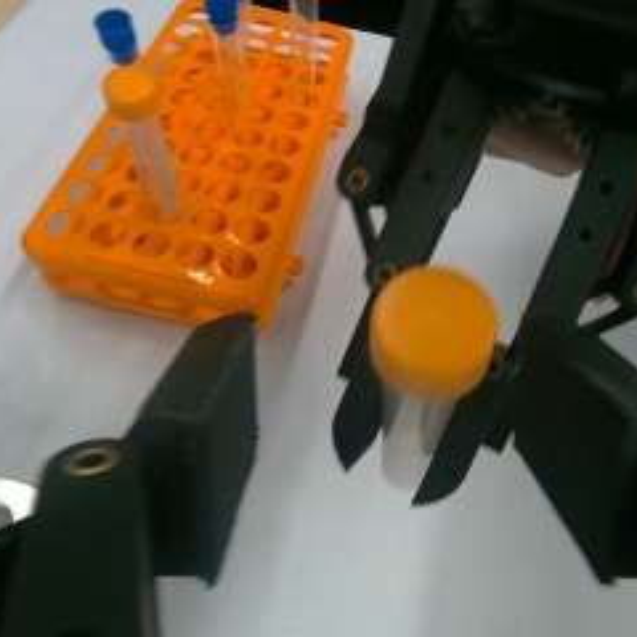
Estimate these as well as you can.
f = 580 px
1. I'm curious how wide the orange cap seen at [433, 319] is.
a) 1.6 in
b) 3.2 in
c) 0.8 in
c)
